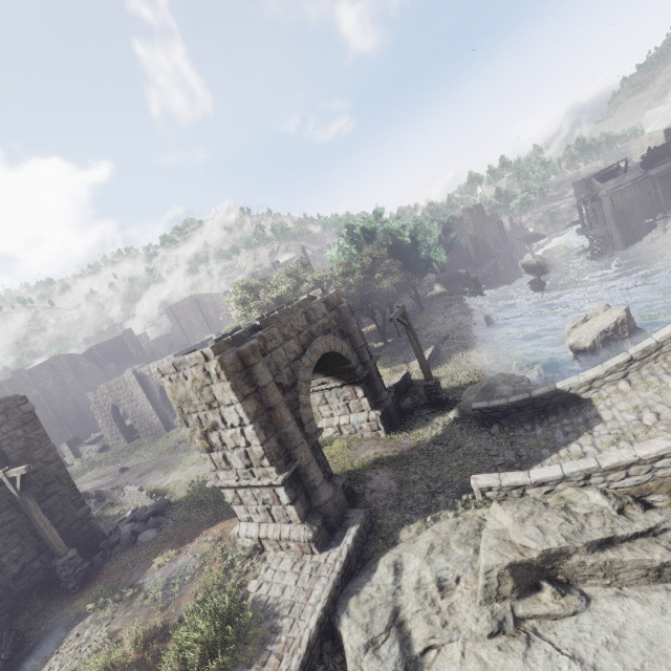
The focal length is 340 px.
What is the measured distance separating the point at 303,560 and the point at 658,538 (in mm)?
7753

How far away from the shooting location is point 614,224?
53.0 meters

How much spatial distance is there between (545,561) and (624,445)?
374 cm

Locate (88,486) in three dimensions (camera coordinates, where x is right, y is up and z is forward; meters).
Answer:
(-16.81, -10.32, 22.84)

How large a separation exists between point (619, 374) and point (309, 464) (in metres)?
9.43

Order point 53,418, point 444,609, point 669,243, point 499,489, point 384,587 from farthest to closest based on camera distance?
point 53,418 → point 669,243 → point 499,489 → point 384,587 → point 444,609

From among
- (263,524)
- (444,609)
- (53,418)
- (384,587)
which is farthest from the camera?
(53,418)

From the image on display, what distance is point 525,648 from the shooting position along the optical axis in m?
5.96

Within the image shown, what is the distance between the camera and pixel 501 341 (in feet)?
75.7

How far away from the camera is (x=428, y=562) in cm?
758

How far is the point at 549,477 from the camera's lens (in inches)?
308

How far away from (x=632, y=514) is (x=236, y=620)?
9116 millimetres

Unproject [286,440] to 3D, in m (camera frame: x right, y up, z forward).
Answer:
(-1.31, -2.84, 9.04)

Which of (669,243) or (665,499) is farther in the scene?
(669,243)

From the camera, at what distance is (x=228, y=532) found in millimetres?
11039

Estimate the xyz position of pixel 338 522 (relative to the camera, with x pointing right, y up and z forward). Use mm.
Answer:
(73, -5225, 9367)

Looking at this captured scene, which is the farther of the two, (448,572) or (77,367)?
(77,367)

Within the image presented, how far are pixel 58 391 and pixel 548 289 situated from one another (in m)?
63.6

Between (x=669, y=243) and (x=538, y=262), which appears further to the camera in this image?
(x=538, y=262)

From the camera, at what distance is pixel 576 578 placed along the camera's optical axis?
6.64m

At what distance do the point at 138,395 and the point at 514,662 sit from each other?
2927 cm

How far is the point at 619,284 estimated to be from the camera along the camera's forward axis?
1126 inches

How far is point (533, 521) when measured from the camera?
23.9ft
